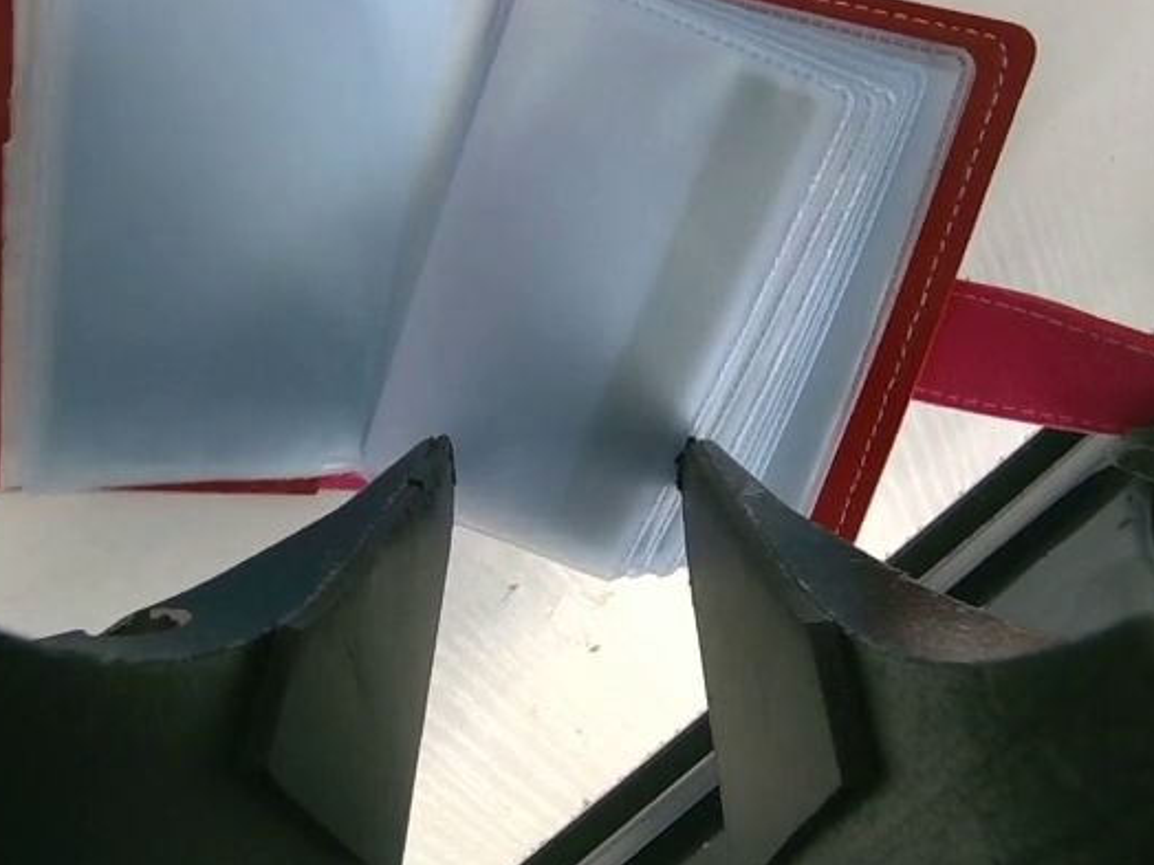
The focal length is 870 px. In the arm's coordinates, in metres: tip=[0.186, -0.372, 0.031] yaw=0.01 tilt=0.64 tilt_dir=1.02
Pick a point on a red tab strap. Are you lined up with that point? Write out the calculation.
Red tab strap: at (1025, 357)
Going straight down, the gripper lands at: (554, 448)
Offset right in the picture ~ 0.065 m
Offset up in the picture ~ 0.021 m
Picture right, in the arm's axes = (cos(yaw), sin(yaw)) = (cos(0.01), sin(0.01)) = (1.000, 0.010)
Picture up, in the arm's axes = (-sin(yaw), cos(yaw)) = (-0.010, 1.000)
Move = offset right * picture right + offset up * picture up = 0.065 * (1.000, 0.010) + 0.021 * (-0.010, 1.000) = (0.065, 0.022) m
New position = tip + move = (0.186, -0.372) + (0.065, 0.022) = (0.251, -0.350) m
Length of the move = sqrt(0.065**2 + 0.022**2) = 0.069 m
Lined up (within 0.02 m)? 0.069 >= 0.02, so no
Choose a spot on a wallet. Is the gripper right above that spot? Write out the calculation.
Wallet: at (344, 159)
Going straight down, the gripper lands at: (554, 448)
Offset right in the picture ~ -0.029 m
Offset up in the picture ~ 0.051 m
Picture right, in the arm's axes = (cos(yaw), sin(yaw)) = (cos(0.01), sin(0.01)) = (1.000, 0.010)
Picture up, in the arm's axes = (-sin(yaw), cos(yaw)) = (-0.010, 1.000)
Move = offset right * picture right + offset up * picture up = -0.029 * (1.000, 0.010) + 0.051 * (-0.010, 1.000) = (-0.030, 0.051) m
New position = tip + move = (0.186, -0.372) + (-0.030, 0.051) = (0.156, -0.321) m
Length of the move = sqrt((-0.030)**2 + 0.051**2) = 0.059 m
Lined up (within 0.02 m)? 0.059 >= 0.02, so no
